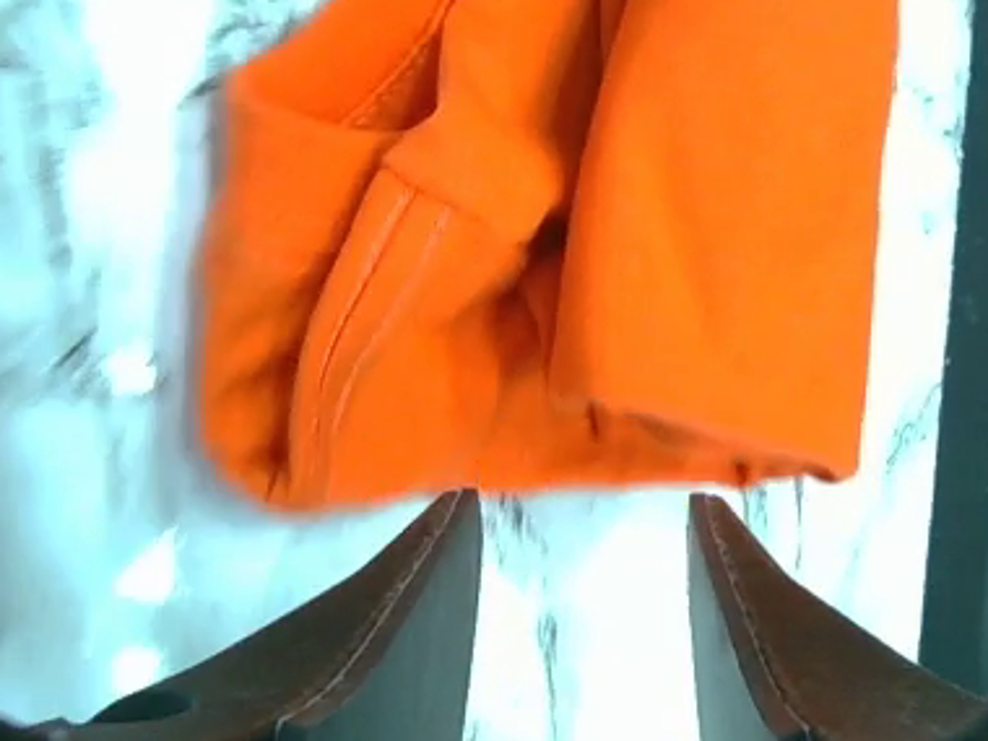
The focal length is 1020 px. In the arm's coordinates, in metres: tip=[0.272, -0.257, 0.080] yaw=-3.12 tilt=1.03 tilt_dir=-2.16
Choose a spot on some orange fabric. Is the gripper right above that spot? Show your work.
Orange fabric: at (544, 222)
Going straight down, the gripper lands at: (392, 471)
Offset right in the picture ≈ 0.028 m
Offset up in the picture ≈ 0.046 m
Picture right, in the arm's axes = (cos(yaw), sin(yaw)) = (cos(-3.12), sin(-3.12)) = (-1.000, -0.022)
Picture up, in the arm's axes = (-sin(yaw), cos(yaw)) = (0.022, -1.000)
Move = offset right * picture right + offset up * picture up = 0.028 * (-1.000, -0.022) + 0.046 * (0.022, -1.000) = (-0.027, -0.047) m
Goal = tip + move = (0.272, -0.257) + (-0.027, -0.047) = (0.245, -0.304) m
Length of the move = sqrt((-0.027)^2 + (-0.047)^2) = 0.054 m
Lined up (within 0.02 m)? 0.054 >= 0.02, so no
